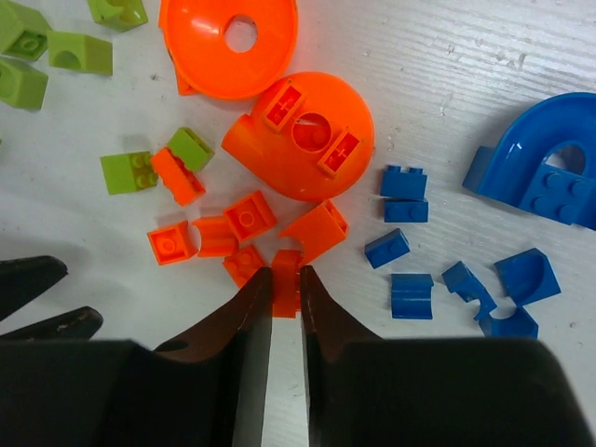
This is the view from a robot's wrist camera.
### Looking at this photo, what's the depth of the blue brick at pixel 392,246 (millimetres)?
Depth: 138 mm.

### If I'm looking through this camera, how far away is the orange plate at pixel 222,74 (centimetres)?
Maybe 13.1 cm.

